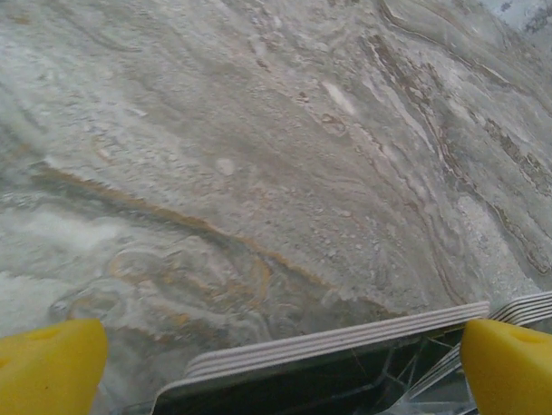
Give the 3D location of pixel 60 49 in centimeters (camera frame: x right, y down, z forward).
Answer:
(-10.7, -7.8, 17.5)

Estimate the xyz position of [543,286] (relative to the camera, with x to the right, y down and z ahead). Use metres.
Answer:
(0.247, 0.073, 0.324)

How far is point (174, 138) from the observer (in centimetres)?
19.1

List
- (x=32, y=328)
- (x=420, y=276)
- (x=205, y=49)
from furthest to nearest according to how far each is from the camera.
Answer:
(x=420, y=276) → (x=205, y=49) → (x=32, y=328)

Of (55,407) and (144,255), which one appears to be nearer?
(55,407)

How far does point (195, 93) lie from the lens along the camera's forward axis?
0.20 meters

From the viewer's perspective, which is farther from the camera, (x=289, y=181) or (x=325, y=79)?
(x=325, y=79)

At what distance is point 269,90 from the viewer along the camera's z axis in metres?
0.23

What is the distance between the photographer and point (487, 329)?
0.08 metres

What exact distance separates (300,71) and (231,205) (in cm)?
11.9

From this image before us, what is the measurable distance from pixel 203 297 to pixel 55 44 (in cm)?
14.5

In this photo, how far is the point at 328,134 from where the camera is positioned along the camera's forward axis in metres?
0.25

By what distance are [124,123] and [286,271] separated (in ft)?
0.38

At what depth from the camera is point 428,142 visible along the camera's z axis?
0.30m

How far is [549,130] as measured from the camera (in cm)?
43.5

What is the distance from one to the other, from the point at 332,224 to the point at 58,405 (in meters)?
0.17

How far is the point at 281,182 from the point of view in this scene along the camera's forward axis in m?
0.22

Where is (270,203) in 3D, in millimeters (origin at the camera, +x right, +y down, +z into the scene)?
(-3, -2, 208)

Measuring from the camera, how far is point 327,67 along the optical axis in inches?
10.54

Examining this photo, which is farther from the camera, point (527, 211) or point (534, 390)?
point (527, 211)

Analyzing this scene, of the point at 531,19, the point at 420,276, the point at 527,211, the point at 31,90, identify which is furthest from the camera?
the point at 531,19

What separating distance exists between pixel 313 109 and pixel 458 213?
153 mm

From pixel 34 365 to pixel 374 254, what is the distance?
0.660 ft
